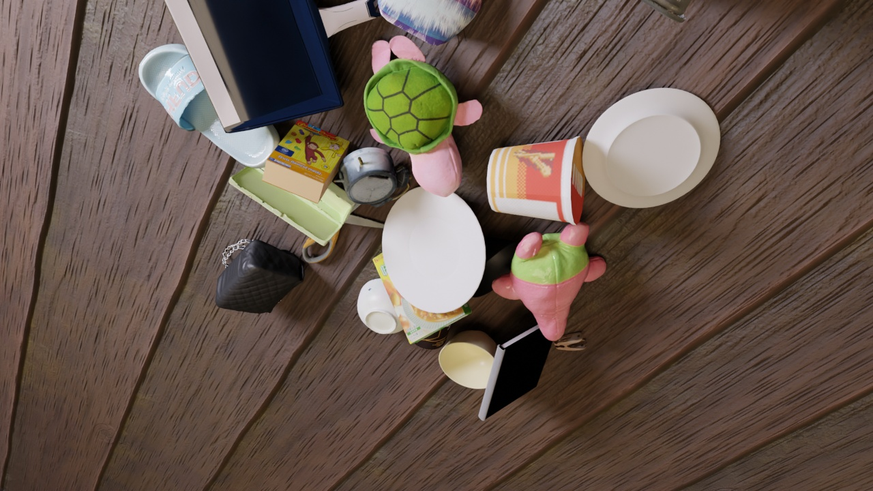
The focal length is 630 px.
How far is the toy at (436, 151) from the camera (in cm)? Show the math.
Edge pixels: (377, 41), (447, 196)
Physical size: about 24.5 cm
Size in pixels = sqrt((447 - 377)^2 + (196 - 41)^2) = 170 px
Distance = focal length * physical size / size in pixels = 630 * 24.5 / 170 = 90.8 cm
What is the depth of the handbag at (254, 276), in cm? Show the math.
Edge pixels: (218, 277), (304, 277)
Physical size: about 16.1 cm
Size in pixels = 304 - 218 = 86 px
Distance = focal length * physical size / size in pixels = 630 * 16.1 / 86 = 117.9 cm
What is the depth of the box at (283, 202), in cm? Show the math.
Edge pixels: (243, 168), (337, 230)
Physical size: about 18.3 cm
Size in pixels = sqrt((337 - 243)^2 + (230 - 168)^2) = 113 px
Distance = focal length * physical size / size in pixels = 630 * 18.3 / 113 = 102.0 cm
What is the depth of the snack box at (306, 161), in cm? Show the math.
Edge pixels: (319, 129), (292, 193)
Physical size: about 10.7 cm
Size in pixels = sqrt((319 - 292)^2 + (193 - 129)^2) = 69 px
Distance = focal length * physical size / size in pixels = 630 * 10.7 / 69 = 97.7 cm
